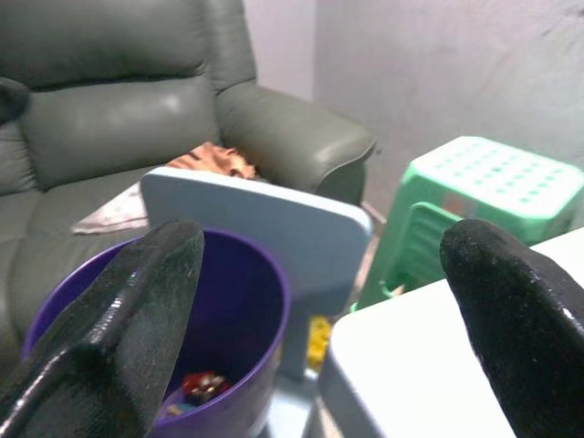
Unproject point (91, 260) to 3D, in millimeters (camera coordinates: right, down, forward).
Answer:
(-248, 54, 456)

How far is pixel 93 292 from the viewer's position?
0.208 feet

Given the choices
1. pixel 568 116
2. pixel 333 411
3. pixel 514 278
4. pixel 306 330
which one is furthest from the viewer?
pixel 568 116

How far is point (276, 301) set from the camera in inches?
17.96

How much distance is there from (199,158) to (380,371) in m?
0.890

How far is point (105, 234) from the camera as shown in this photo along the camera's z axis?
788 mm

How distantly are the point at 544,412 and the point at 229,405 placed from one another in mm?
330

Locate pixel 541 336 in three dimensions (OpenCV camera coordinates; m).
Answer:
(0.044, 0.021, 0.065)

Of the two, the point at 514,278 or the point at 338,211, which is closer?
the point at 514,278

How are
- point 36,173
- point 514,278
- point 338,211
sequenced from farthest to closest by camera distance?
1. point 36,173
2. point 338,211
3. point 514,278

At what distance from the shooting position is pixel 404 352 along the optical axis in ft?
0.613

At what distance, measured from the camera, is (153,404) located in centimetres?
7.3

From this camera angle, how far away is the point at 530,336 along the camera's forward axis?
0.067 metres

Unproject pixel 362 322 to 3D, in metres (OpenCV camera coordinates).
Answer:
(0.038, 0.057, 0.199)

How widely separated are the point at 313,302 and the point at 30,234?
0.639 metres

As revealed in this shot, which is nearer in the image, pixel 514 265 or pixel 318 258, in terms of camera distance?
pixel 514 265

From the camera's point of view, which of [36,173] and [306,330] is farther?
[36,173]

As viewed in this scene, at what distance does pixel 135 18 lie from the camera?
0.944 m

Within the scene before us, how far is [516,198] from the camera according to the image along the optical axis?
1.996 ft

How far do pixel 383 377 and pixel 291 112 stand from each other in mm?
847

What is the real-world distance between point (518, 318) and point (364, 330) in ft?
0.433

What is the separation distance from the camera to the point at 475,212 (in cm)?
62.2
